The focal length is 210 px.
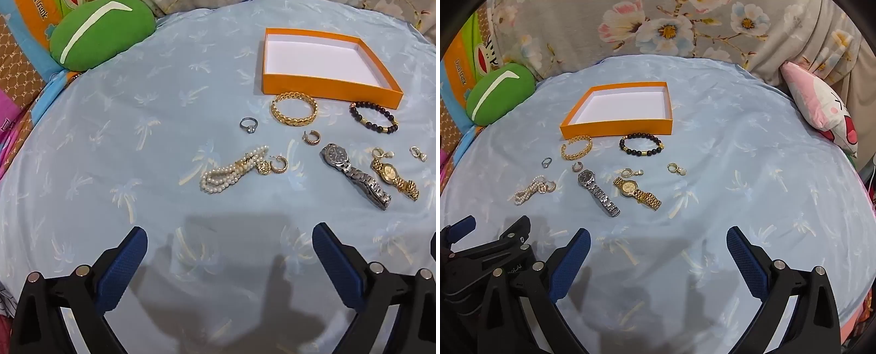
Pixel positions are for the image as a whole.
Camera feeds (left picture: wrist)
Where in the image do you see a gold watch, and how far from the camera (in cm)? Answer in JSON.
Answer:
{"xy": [395, 177], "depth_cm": 15.2}

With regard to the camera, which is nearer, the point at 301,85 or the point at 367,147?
the point at 367,147

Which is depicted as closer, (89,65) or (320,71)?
(320,71)

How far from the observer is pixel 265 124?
22.3 cm

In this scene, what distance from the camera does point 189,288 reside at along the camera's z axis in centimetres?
14.6

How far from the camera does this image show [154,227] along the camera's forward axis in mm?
179

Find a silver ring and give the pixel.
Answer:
[249, 124]

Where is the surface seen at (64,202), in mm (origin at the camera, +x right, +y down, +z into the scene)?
(-199, 36, 212)

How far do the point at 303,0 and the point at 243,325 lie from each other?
27.72 inches

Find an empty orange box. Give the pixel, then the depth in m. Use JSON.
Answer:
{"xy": [328, 85], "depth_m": 0.215}

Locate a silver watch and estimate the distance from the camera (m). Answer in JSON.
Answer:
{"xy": [355, 175], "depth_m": 0.163}

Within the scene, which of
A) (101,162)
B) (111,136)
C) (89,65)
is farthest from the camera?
(89,65)

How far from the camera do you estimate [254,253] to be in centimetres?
15.2

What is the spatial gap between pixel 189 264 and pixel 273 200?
0.09 m

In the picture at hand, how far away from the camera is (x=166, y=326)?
0.13 metres

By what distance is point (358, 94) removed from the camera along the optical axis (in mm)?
210

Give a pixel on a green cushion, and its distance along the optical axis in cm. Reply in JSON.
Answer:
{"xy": [102, 32], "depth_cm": 42.0}

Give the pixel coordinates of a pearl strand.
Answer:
(233, 170)

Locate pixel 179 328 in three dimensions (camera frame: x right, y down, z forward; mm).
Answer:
(-31, 120, 127)

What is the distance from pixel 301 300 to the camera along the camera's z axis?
12.5 cm

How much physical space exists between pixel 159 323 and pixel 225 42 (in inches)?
18.62

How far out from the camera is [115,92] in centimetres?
33.2

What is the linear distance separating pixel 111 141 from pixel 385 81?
426 millimetres
